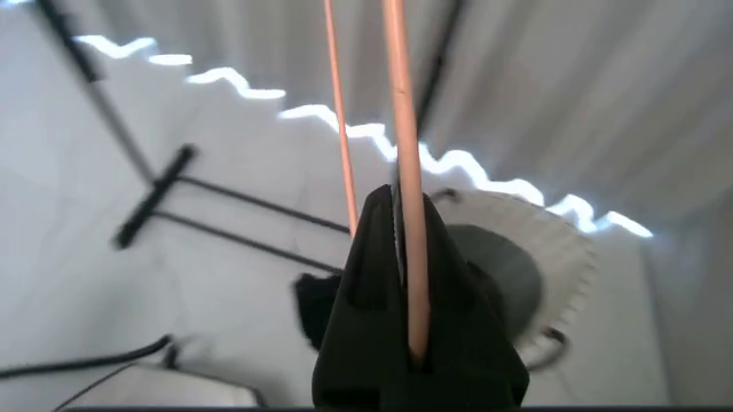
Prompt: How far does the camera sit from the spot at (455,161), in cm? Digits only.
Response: 139.2

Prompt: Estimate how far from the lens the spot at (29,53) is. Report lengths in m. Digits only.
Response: 1.381

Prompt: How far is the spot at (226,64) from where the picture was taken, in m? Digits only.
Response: 1.396

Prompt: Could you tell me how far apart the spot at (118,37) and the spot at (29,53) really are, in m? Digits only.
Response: 0.329

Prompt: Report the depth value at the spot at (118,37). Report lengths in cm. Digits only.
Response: 141.6

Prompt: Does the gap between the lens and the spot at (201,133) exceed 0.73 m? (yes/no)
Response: Yes

